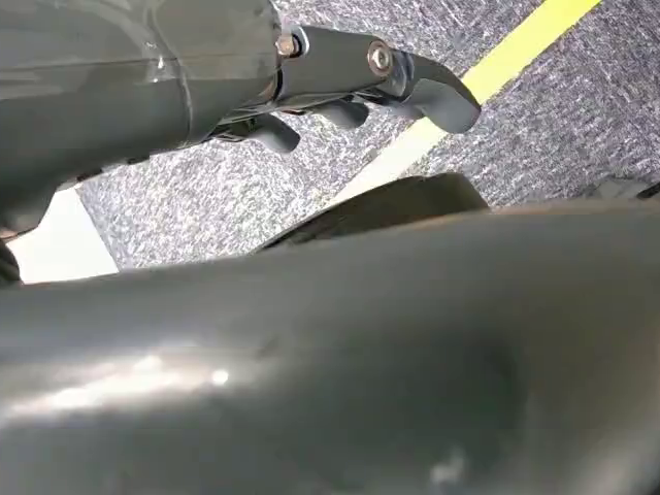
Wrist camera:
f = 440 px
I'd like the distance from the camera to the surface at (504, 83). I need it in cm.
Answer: About 33.3 centimeters from the camera.
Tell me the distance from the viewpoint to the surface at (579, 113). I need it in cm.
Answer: It's about 31.2 centimeters away.
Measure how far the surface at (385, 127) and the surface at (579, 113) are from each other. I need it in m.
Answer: About 0.150 meters, straight-line.
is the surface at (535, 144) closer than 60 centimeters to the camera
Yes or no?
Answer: yes
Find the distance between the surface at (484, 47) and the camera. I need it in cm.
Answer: Looks like 33.4 centimeters.
